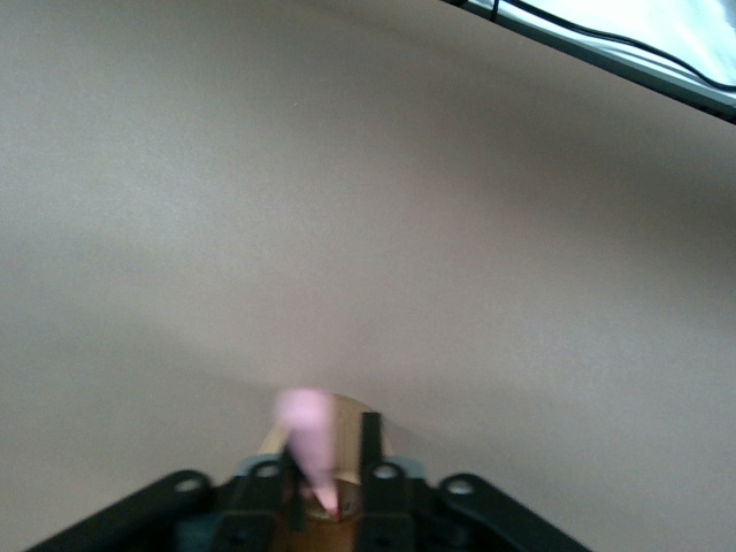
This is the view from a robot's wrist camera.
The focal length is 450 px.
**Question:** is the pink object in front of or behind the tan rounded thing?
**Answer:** front

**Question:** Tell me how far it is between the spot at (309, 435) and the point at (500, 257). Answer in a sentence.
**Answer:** The spot at (309, 435) and the point at (500, 257) are 19.3 cm apart.

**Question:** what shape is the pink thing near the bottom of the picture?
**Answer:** it's long and narrow, tapering toward its lower end.

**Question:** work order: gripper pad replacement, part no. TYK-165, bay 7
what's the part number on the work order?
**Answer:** TYK-165

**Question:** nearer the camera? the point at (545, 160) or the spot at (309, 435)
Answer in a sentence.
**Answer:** Of the point at (545, 160) and the spot at (309, 435), the shallower in depth is the spot at (309, 435).

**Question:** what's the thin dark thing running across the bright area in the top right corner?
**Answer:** a black cable or cord

